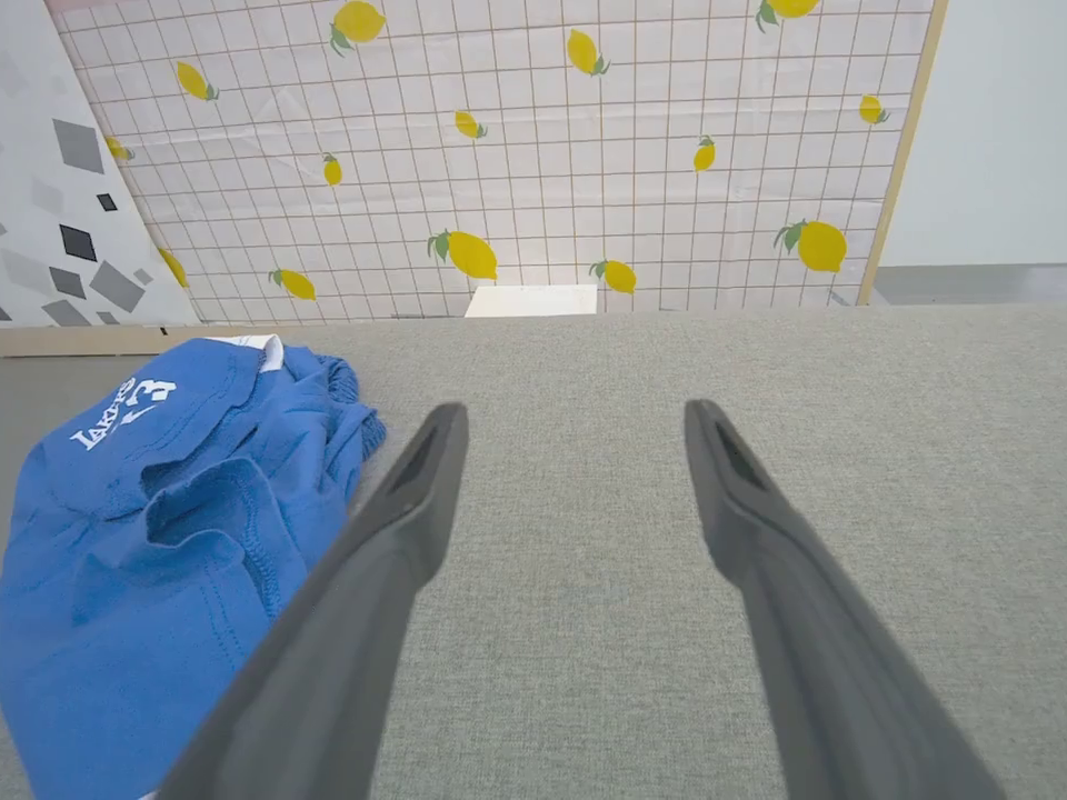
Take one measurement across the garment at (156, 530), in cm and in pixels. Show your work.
True span ≈ 22.9 cm
Endpoints: (11, 732), (289, 347)
Apparent span = sqrt((289 - 11)^2 + (732 - 347)^2) = 475 px
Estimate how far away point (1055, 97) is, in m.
0.864
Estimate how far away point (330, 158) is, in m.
0.870
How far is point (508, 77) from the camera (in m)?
0.780
